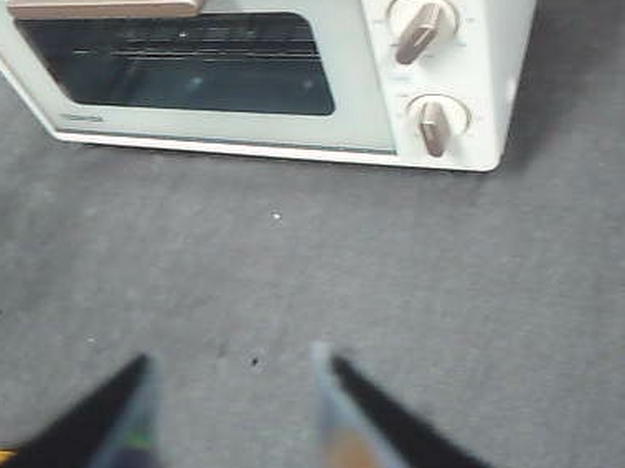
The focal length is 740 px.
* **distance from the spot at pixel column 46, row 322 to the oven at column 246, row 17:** 26.9 centimeters
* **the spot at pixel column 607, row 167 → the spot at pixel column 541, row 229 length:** 6.2 centimeters
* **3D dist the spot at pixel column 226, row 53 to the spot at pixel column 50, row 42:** 14.0 centimeters
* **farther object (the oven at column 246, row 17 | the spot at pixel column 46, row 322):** the spot at pixel column 46, row 322
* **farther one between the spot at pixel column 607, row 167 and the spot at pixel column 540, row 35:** the spot at pixel column 540, row 35
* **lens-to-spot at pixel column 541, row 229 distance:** 48.7 centimeters
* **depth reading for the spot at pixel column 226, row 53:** 47.4 centimeters
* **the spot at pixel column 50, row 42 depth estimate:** 51.6 centimeters
